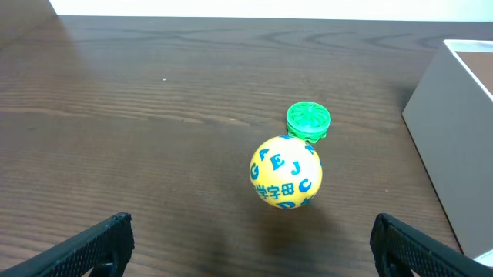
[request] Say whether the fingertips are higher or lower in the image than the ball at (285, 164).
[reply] The fingertips are lower in the image.
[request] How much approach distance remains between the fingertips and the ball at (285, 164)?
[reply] Approx. 0.100m.
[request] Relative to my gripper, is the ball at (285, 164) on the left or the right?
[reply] Easy: right.
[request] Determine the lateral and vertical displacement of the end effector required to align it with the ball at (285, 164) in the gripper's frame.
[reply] Shift 0.030m right and 0.034m down.
